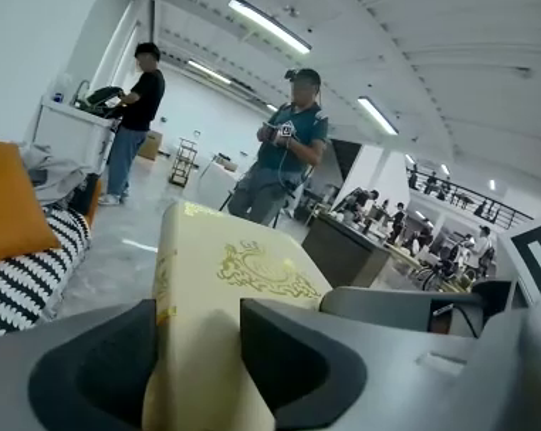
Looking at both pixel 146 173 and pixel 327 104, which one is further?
pixel 327 104

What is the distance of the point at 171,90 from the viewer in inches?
157.71

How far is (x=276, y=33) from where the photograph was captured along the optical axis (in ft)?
7.112

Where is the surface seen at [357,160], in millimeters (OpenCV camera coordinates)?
(2194, -1306, 5386)

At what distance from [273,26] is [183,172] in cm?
265.8

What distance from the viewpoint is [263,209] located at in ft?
5.328

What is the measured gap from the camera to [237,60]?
12.877 feet

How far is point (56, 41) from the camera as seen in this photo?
0.611 m

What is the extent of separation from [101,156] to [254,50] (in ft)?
10.972

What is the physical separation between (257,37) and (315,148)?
286.4 centimetres

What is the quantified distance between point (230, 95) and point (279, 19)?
8.790 feet

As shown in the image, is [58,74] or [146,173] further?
[146,173]

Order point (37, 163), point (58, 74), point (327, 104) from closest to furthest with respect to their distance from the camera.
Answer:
1. point (37, 163)
2. point (58, 74)
3. point (327, 104)

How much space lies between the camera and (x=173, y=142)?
175.25 inches

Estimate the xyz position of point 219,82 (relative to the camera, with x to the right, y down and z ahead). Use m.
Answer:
(-1.050, -3.165, 4.447)

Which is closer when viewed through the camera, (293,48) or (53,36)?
(53,36)

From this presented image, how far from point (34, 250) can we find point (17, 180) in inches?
9.73

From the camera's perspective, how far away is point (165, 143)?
4.380 metres

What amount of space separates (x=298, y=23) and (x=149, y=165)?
3.540 metres

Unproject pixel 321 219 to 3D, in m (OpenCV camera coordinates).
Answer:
(0.568, 0.042, 2.473)

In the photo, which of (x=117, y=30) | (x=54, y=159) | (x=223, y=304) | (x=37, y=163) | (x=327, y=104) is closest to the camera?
(x=223, y=304)

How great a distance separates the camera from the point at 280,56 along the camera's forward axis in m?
3.220

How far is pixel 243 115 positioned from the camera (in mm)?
5048
